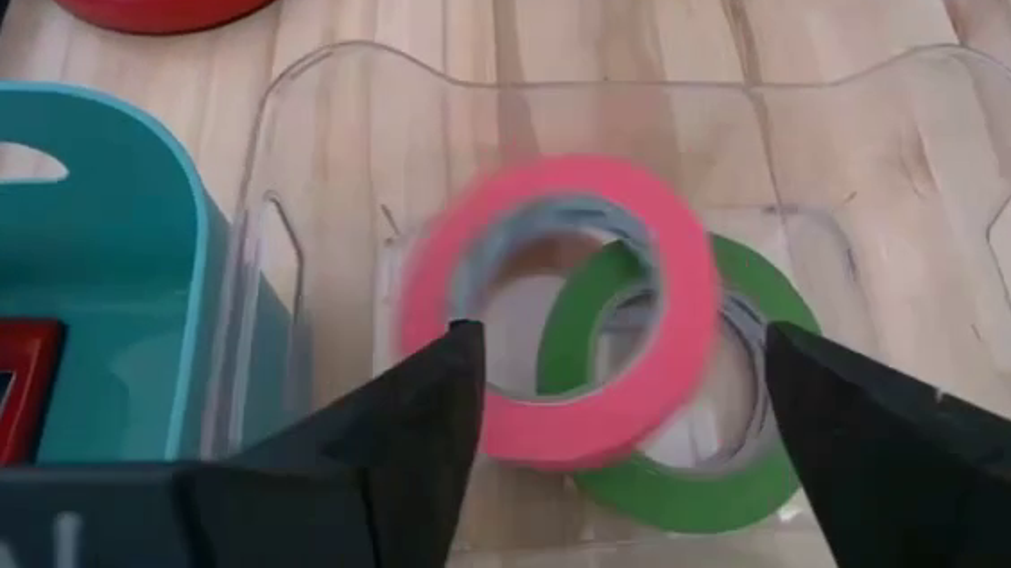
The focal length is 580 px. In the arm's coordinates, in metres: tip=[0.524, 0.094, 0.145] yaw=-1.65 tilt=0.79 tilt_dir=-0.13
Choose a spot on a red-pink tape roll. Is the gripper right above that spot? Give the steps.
Red-pink tape roll: at (570, 432)
Where the gripper would land: (598, 424)
Gap right in the image: about -0.009 m
Gap up in the image: about -0.003 m
Image right, in the arm's axes = (cos(yaw), sin(yaw)) = (cos(-1.65), sin(-1.65)) = (-0.079, -0.997)
Image up, in the arm's axes = (-sin(yaw), cos(yaw)) = (0.997, -0.079)
Move = gap right * image right + gap up * image up = -0.009 * (-0.079, -0.997) + (-0.003) * (0.997, -0.079) = (-0.002, 0.009) m
Goal = tip + move = (0.524, 0.094) + (-0.002, 0.009) = (0.522, 0.103) m
Distance to move = sqrt((-0.002)^2 + 0.009^2) = 0.009 m
Lined up (within 0.02 m)? 0.009 < 0.02, so yes
